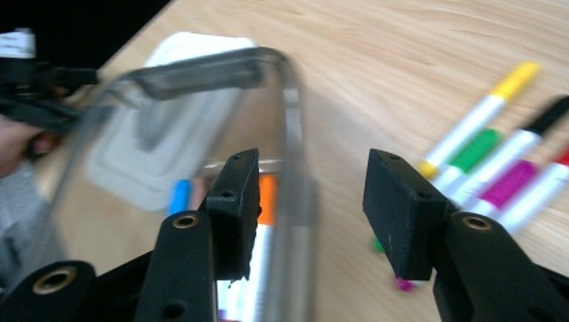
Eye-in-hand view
### Depth reading at the loose markers @ [493, 144]?
(A) 14.1 centimetres
(B) 37.1 centimetres
(C) 22.9 centimetres
(D) 8.7 centimetres
(C) 22.9 centimetres

### I'd like the distance from the camera to the point at [157, 116].
(A) 21.1 centimetres
(B) 61.1 centimetres
(C) 12.4 centimetres
(D) 35.9 centimetres
(D) 35.9 centimetres

### Say how far the loose markers @ [493, 144] is from the point at [157, 116].
(A) 35.0 centimetres
(B) 131.0 centimetres
(C) 67.7 centimetres
(D) 253.6 centimetres
(A) 35.0 centimetres

